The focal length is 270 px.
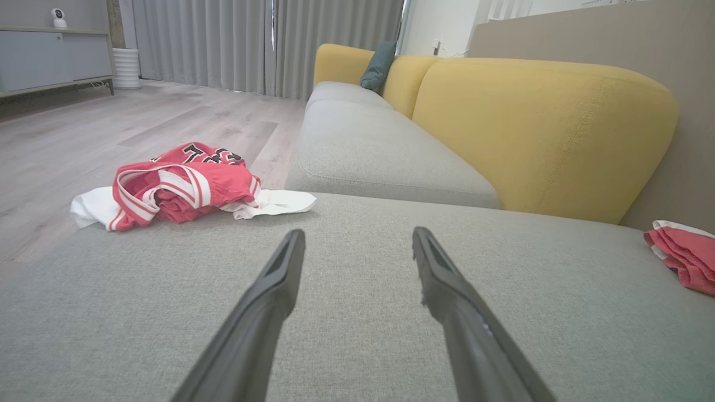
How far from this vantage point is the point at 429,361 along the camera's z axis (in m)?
0.219

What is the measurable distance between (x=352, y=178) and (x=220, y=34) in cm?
355.4

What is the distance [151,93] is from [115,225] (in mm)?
3137

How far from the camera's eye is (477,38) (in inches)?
62.84

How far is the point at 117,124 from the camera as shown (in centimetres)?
168.0

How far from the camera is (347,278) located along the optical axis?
0.283 m

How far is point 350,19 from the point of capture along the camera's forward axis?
10.494 feet

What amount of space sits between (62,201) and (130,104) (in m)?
1.708

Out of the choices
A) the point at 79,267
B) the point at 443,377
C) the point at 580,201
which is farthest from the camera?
the point at 580,201

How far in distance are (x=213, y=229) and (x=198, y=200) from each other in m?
0.038

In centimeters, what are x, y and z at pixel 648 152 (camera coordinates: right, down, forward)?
(68.7, -14.4, 61.1)

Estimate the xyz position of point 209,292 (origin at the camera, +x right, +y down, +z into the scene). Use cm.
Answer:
(-13.5, 7.3, 24.6)

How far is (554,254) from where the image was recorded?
38.3cm

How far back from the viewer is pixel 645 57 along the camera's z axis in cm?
70.5

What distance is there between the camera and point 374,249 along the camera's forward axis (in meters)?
0.332

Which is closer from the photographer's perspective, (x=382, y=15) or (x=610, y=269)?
(x=610, y=269)

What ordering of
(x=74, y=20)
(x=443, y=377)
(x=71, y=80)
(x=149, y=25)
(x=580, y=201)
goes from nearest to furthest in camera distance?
(x=443, y=377), (x=580, y=201), (x=71, y=80), (x=74, y=20), (x=149, y=25)

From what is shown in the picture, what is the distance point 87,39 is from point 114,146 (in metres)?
1.370

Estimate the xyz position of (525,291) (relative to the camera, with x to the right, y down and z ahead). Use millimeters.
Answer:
(189, 89, 302)

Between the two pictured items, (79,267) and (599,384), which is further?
(79,267)

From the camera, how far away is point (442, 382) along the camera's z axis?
0.679ft

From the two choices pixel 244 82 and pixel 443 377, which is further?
pixel 244 82

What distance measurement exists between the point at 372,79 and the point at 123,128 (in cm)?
181.7
